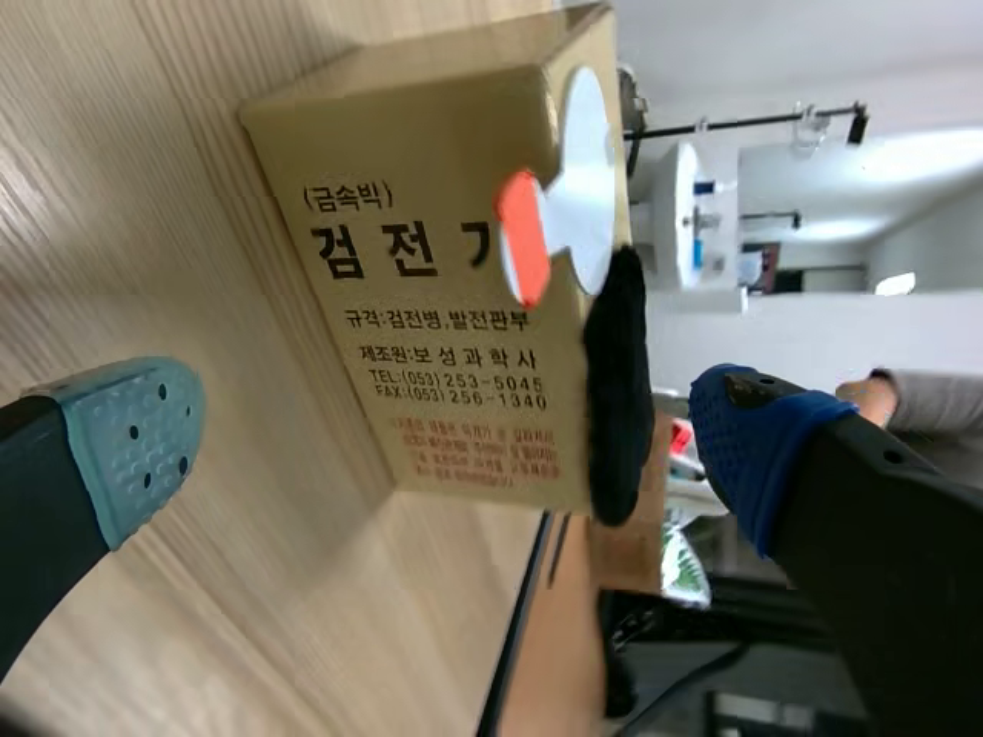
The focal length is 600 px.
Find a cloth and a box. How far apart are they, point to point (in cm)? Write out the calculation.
Cloth: pixel (615, 383), depth ≈ 21.0 cm
Box: pixel (446, 324), depth ≈ 21.2 cm
Gap in the image plane ≈ 6.3 cm
Depth gap = 21.2 - 21.0 = 0.2 cm
Total distance = sqrt(gap in the image plane^2 + depth gap^2) = sqrt(6.3^2 + 0.2^2) = 6.3 cm
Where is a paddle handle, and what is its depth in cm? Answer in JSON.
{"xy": [524, 252], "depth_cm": 13.9}
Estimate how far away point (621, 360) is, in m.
0.214
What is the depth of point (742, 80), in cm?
227.0
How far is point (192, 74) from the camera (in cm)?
17.7
